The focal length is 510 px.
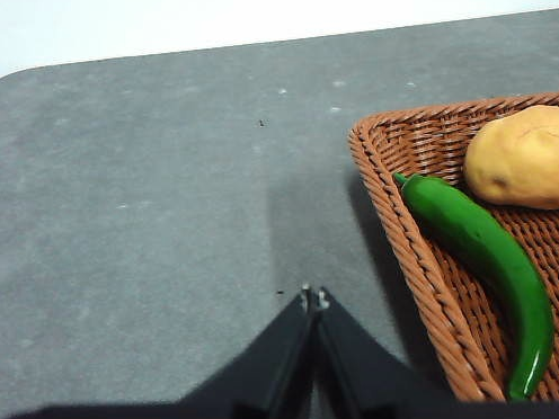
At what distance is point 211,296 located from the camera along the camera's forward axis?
0.313 meters

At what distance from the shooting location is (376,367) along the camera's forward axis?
0.089 meters

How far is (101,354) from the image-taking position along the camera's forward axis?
285mm

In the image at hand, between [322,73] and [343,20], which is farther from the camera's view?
[343,20]

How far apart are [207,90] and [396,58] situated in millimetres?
241

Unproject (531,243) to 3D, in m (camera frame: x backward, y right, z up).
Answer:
(-0.298, 0.150, -0.021)

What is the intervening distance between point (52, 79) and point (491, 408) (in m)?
0.739

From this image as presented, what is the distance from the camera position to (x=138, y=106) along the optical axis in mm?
584

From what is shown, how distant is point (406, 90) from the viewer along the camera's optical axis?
550 mm

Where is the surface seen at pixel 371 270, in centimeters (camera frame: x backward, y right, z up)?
(-31.5, 5.7, -3.8)

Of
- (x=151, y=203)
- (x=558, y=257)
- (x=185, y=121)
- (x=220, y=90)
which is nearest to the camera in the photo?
(x=558, y=257)

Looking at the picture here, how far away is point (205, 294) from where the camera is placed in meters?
0.315

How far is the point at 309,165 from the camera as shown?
0.435 meters

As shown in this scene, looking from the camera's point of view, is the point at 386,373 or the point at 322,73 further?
the point at 322,73

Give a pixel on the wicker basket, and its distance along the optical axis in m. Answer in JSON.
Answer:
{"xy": [418, 257], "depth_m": 0.223}

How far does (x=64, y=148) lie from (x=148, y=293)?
251 millimetres

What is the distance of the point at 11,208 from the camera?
16.64 inches

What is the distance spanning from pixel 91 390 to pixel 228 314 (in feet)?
0.256

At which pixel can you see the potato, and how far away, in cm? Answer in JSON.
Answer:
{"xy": [544, 155], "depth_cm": 28.9}
